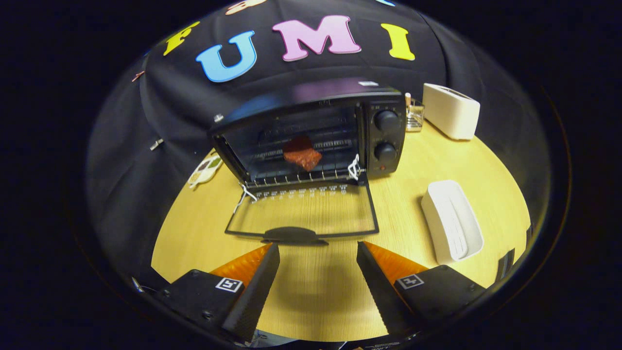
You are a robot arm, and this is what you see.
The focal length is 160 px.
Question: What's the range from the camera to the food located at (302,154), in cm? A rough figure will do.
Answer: Its depth is about 29 centimetres.

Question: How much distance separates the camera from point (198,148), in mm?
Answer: About 734 millimetres.

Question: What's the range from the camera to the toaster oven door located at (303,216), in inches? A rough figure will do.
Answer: Its depth is about 11 inches.

